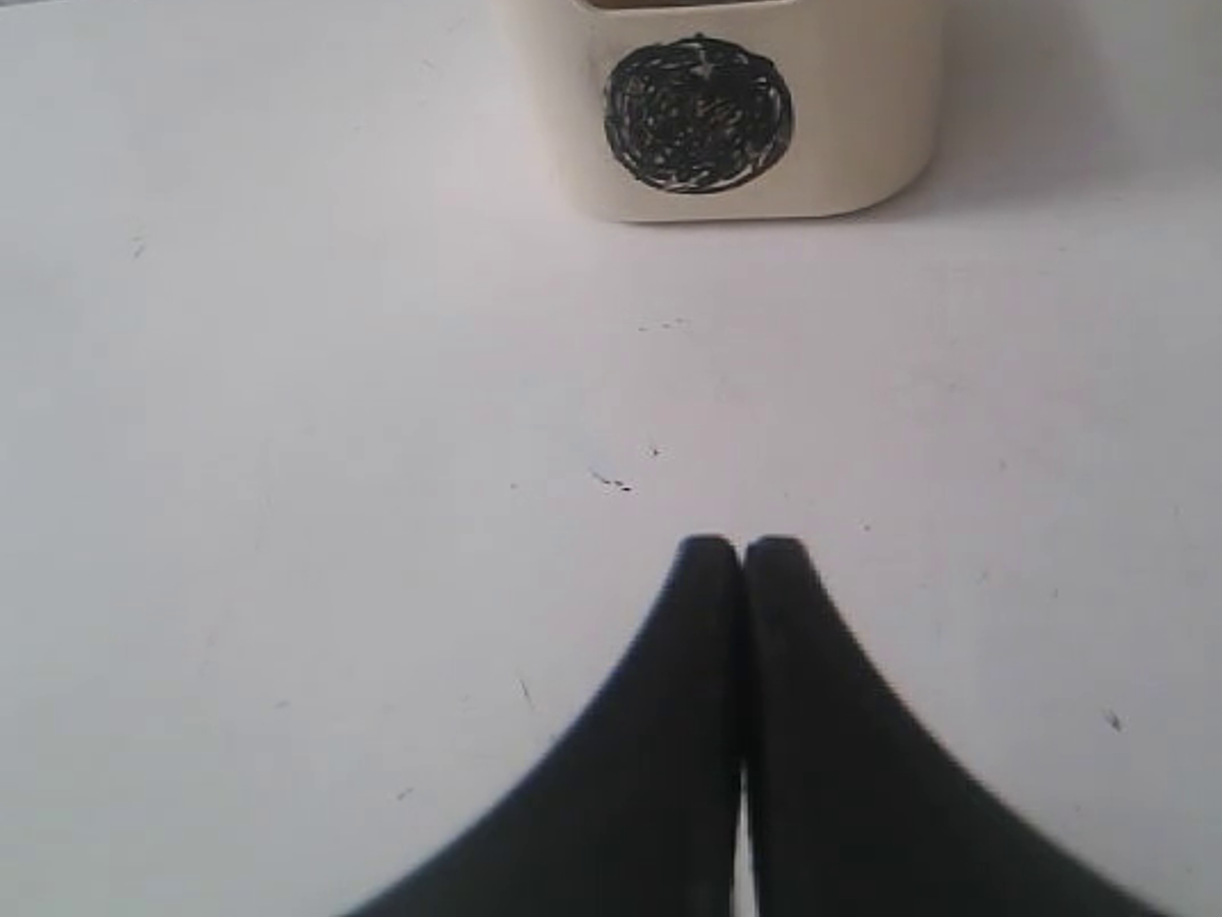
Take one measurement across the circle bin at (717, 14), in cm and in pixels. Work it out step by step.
Physical span: about 15.5 cm
Edges: (495, 21), (942, 21)
Apparent span = 942 - 495 = 447 px
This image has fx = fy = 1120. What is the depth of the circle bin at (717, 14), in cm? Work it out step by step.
Distance from the camera = focal length * physical span / apparent span = 1120 * 15.5 / 447 = 38.8 cm
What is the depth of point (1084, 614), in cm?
27.9
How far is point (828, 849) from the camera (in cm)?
6.5
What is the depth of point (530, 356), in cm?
38.3
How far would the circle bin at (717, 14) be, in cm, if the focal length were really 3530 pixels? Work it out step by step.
Distance from the camera = focal length * physical span / apparent span = 3530 * 15.5 / 447 = 122.4 cm
